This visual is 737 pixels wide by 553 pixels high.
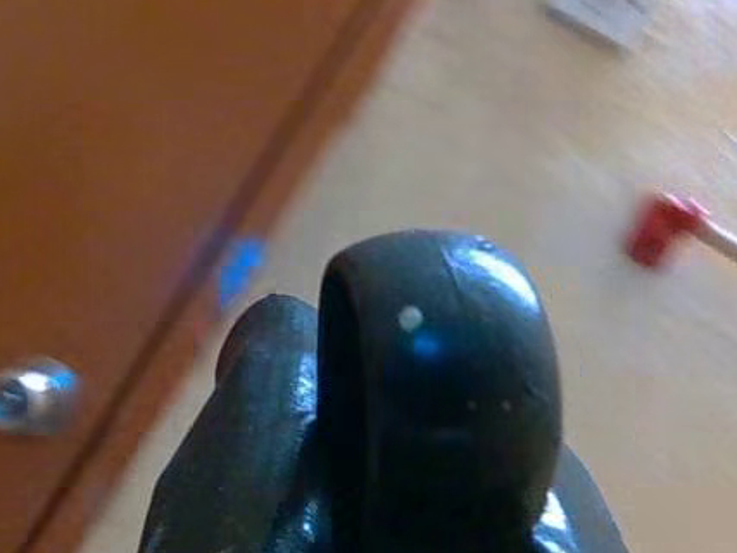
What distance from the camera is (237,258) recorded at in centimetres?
55.0

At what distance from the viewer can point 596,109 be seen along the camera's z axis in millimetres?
605

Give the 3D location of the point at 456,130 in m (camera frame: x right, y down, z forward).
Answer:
(0.071, -0.120, 0.585)

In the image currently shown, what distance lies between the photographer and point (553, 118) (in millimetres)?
598

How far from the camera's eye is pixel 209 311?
0.545m

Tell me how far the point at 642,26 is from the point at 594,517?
639 millimetres

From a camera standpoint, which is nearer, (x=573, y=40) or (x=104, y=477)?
(x=104, y=477)

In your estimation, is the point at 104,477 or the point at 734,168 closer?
the point at 104,477

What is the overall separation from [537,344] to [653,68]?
2.051 ft

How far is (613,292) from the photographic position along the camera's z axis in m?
0.586

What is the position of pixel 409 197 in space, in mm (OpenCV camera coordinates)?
(33, -64, 576)

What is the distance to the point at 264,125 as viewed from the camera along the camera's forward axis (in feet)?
1.839

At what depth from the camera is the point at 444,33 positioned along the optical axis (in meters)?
0.595

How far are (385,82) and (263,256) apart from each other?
17.7cm

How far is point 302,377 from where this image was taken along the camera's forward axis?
0.230ft

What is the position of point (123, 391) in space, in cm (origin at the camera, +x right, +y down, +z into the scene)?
(-19.0, 8.9, 52.7)

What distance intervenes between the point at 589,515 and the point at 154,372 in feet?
1.664

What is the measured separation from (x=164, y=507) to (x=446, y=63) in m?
0.573

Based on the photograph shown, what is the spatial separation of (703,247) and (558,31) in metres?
0.216

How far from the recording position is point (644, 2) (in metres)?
0.626
